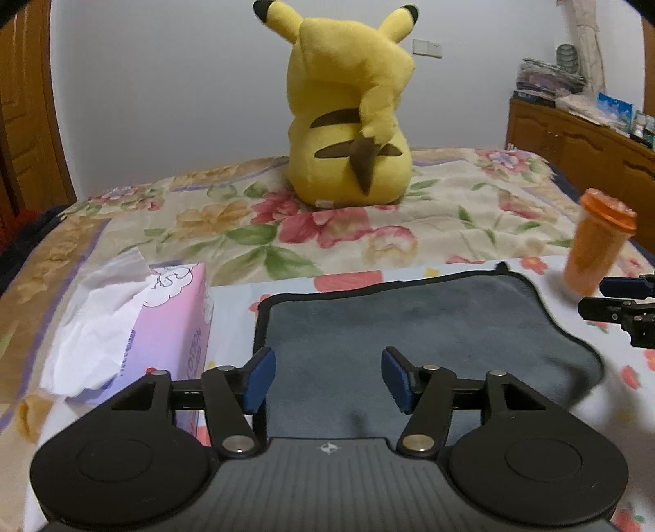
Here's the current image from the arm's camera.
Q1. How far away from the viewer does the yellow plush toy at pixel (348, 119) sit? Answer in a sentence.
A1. Relative to the camera, the yellow plush toy at pixel (348, 119) sits at a depth of 17 in.

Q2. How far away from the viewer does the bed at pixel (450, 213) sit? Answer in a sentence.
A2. Relative to the camera, the bed at pixel (450, 213) sits at a depth of 20 in.

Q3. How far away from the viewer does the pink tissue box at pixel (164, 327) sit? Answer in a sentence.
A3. Relative to the camera, the pink tissue box at pixel (164, 327) sits at a depth of 8 in.

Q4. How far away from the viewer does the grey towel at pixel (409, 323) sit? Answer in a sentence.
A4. Relative to the camera, the grey towel at pixel (409, 323) sits at a depth of 10 in.

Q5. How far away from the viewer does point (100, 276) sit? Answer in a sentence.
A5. Relative to the camera, point (100, 276) sits at a depth of 8 in.

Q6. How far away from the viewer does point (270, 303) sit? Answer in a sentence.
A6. Relative to the camera, point (270, 303) sits at a depth of 11 in.

